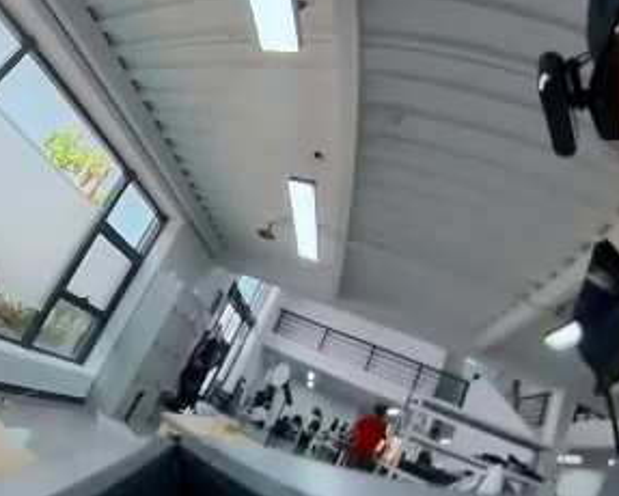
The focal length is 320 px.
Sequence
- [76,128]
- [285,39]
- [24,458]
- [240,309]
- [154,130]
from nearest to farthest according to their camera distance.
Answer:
[24,458]
[285,39]
[76,128]
[154,130]
[240,309]

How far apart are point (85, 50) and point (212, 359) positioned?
4.070 metres

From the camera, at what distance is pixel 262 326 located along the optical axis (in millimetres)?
5350

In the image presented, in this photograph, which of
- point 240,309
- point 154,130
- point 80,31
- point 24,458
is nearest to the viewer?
point 24,458

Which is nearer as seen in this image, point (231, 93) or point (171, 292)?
point (231, 93)

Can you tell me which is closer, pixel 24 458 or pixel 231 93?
pixel 24 458

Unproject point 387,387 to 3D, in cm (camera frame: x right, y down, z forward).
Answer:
(140.6, 227.0, 556.3)

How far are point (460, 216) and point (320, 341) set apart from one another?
3519 mm

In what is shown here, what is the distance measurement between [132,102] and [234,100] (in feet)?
3.058

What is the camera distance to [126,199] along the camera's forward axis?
3.162 meters

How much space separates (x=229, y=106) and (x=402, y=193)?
145.0 centimetres

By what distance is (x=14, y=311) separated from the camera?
196.2 cm

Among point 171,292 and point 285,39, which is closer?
point 285,39

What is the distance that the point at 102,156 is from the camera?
2663mm

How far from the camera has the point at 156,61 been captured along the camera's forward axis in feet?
6.866

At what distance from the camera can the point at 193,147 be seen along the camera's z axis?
2.964m

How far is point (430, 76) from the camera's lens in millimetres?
1783

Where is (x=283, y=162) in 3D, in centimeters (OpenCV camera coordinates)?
(-19.4, -71.8, 281.1)

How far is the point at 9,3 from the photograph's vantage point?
51.66 inches

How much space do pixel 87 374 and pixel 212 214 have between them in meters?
2.494

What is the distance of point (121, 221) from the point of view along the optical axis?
316.8 centimetres

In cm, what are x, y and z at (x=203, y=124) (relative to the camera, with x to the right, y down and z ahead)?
(-82.7, -107.6, 262.3)

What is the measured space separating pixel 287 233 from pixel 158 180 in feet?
5.230
